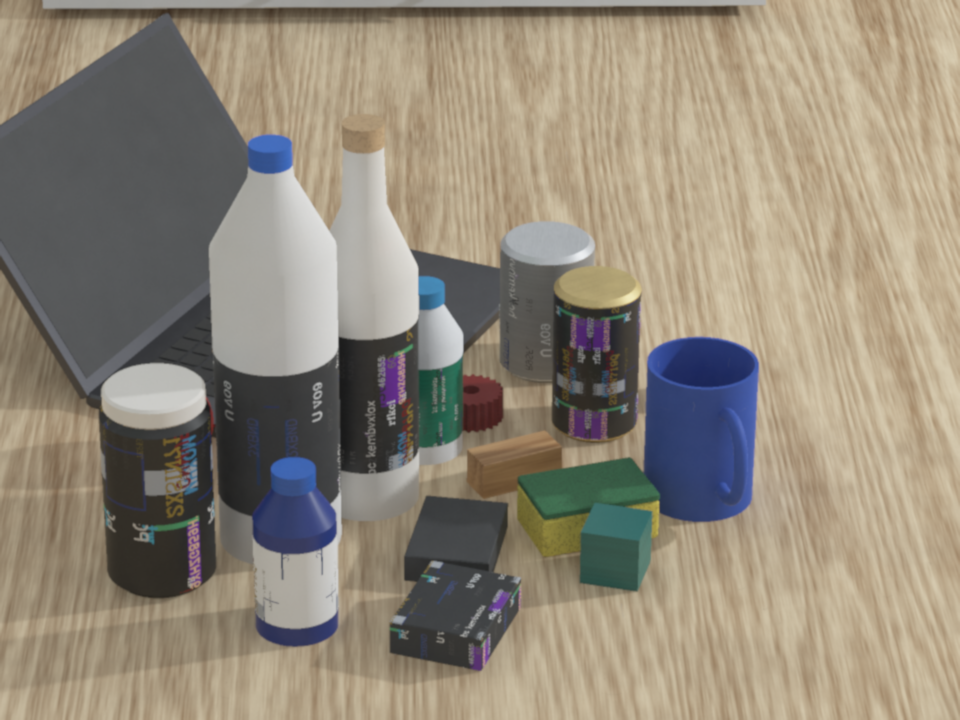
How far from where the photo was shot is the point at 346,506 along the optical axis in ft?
7.70

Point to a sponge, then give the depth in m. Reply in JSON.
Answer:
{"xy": [574, 497], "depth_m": 2.308}

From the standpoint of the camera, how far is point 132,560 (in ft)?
7.34

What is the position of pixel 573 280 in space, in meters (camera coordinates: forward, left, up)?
(2.426, -0.071, 0.060)

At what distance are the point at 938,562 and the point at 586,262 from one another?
384 mm

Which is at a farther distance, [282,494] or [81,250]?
[81,250]

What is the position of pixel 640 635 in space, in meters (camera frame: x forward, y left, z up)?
(2.217, -0.111, -0.190)

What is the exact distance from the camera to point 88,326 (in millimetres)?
2518

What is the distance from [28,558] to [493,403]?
0.39m

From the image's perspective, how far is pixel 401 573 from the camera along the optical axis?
228.7cm

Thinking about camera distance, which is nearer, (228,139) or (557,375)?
(557,375)

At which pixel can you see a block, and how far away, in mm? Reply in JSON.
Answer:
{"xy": [615, 547], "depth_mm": 2255}

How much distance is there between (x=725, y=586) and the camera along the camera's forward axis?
227.4 centimetres

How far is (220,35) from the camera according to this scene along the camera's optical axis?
316.6 centimetres

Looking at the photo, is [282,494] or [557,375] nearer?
[282,494]

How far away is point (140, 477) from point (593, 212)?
2.382 ft

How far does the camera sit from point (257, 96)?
3.03 metres

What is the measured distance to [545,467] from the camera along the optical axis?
2392mm

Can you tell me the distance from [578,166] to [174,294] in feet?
1.51
